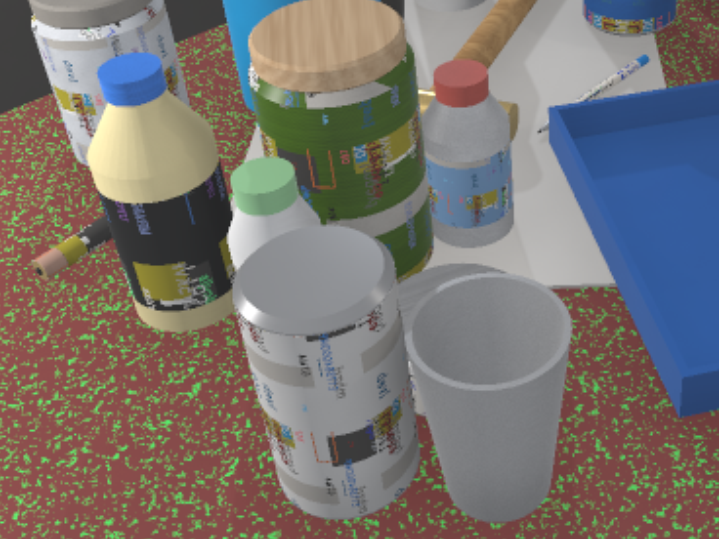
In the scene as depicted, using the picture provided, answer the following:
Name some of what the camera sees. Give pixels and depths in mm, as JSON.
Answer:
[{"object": "bottle", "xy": [467, 157], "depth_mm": 591}]

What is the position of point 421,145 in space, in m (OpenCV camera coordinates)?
(0.033, -0.066, 0.576)

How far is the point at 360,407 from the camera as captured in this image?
1.500 ft

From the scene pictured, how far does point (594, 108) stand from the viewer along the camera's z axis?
0.686 m

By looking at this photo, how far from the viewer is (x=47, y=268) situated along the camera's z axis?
65.5 cm

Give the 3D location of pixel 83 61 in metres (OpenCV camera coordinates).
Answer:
(-0.166, -0.127, 0.680)

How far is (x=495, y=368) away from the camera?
49.8 centimetres

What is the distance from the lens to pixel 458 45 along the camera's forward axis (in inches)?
32.16

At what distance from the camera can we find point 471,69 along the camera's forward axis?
58.7 cm

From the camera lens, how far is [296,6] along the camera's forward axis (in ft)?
1.858

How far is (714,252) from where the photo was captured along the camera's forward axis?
1.957 ft
